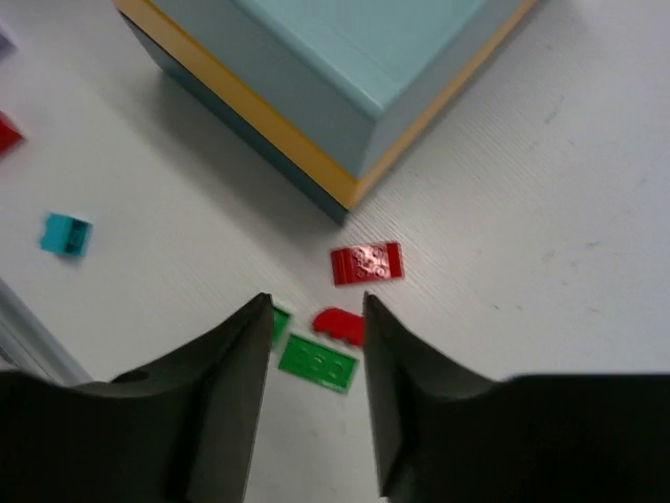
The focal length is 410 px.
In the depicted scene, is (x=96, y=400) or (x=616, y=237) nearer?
(x=96, y=400)

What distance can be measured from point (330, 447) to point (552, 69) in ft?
1.34

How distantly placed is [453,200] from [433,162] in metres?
0.04

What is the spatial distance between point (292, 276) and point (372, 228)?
83 millimetres

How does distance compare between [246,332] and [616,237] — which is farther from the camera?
[616,237]

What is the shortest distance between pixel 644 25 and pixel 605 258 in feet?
0.77

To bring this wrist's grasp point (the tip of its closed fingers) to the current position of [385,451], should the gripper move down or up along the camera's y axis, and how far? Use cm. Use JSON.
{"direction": "down", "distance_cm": 2.4}

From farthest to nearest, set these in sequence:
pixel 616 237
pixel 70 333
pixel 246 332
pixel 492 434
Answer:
pixel 616 237, pixel 70 333, pixel 246 332, pixel 492 434

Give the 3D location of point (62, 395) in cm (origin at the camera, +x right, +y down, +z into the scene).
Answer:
(-2.6, 1.3, 3.9)

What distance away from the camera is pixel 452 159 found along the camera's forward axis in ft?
1.25

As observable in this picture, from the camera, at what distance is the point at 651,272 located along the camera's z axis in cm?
37.7

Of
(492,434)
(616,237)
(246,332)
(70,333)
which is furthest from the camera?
(616,237)

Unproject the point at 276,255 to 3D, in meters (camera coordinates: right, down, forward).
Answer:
(-0.052, -0.002, 0.368)

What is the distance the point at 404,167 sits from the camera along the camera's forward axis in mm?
379

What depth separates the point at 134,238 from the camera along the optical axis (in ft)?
1.20

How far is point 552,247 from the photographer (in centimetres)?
37.7

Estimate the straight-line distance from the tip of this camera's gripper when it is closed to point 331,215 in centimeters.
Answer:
21.8

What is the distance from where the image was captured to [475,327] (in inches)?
14.48

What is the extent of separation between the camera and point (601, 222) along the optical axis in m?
0.38

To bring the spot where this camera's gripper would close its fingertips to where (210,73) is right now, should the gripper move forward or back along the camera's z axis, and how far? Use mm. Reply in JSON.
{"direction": "forward", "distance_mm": 108}

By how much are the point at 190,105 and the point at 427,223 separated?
245 millimetres

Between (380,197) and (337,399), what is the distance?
0.604 ft

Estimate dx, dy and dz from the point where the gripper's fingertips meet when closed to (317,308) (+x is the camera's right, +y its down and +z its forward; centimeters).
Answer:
(-0.9, 2.9, 21.5)

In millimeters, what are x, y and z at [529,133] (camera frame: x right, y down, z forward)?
(184, -117, 386)

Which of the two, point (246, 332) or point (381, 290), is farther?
point (381, 290)

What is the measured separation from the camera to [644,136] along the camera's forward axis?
0.39 metres

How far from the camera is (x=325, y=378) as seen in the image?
355mm
